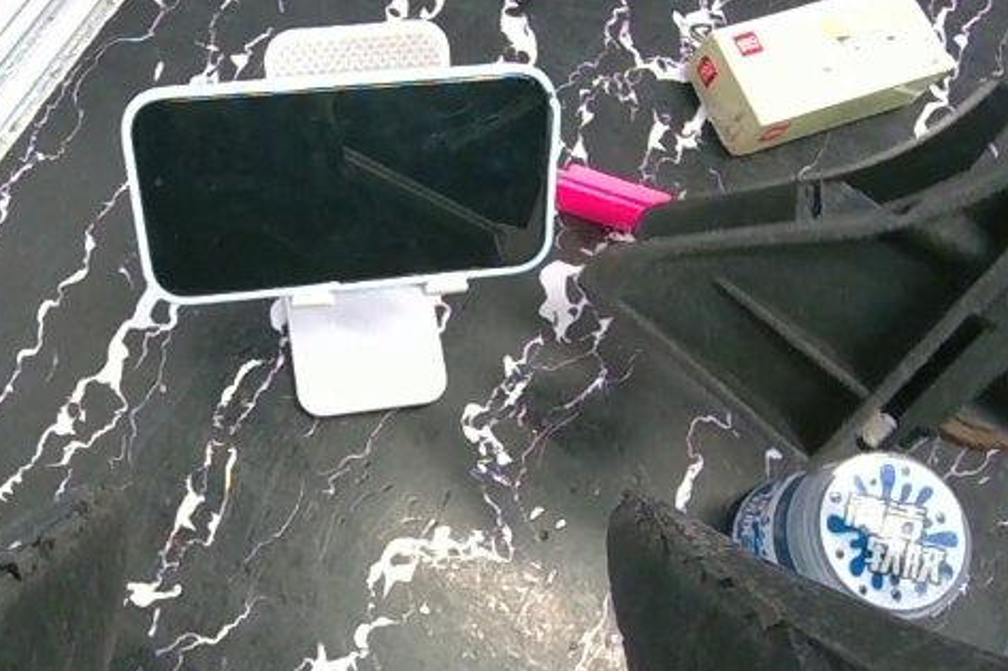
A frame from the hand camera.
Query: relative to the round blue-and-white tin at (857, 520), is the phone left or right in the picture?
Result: left
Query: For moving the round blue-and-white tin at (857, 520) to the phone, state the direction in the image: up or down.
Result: up
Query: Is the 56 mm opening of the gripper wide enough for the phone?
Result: no
